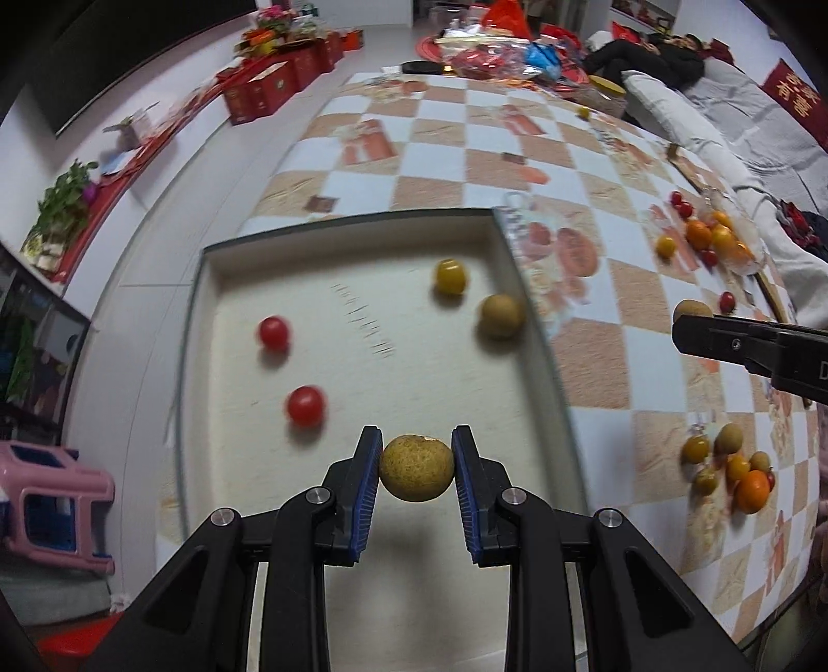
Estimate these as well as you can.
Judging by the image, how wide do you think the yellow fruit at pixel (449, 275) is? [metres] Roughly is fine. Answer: Probably around 0.02 metres.
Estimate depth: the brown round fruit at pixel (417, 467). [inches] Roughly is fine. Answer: Depth: 4 inches.
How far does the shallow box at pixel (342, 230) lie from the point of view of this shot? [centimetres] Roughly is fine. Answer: 20 centimetres from the camera.
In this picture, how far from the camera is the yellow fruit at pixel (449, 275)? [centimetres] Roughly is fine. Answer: The camera is 19 centimetres from the yellow fruit at pixel (449, 275).
